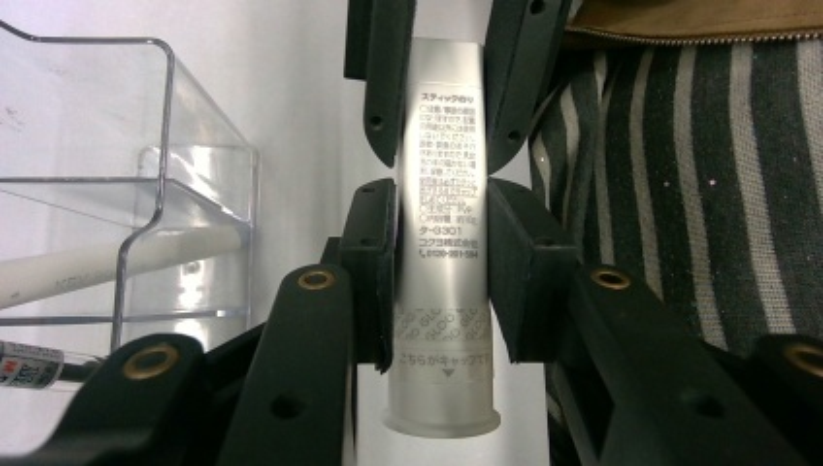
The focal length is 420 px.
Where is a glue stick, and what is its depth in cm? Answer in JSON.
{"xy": [443, 243], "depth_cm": 8.6}
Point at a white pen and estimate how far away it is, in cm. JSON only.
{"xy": [80, 274], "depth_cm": 12.5}
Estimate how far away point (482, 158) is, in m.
0.092
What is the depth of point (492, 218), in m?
0.089
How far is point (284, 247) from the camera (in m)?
0.206
